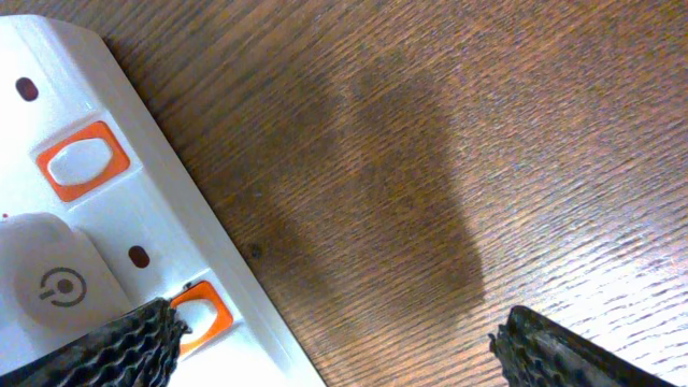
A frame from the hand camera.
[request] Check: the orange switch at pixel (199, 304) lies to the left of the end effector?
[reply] Yep.
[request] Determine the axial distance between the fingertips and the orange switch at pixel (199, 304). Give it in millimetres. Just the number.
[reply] 6
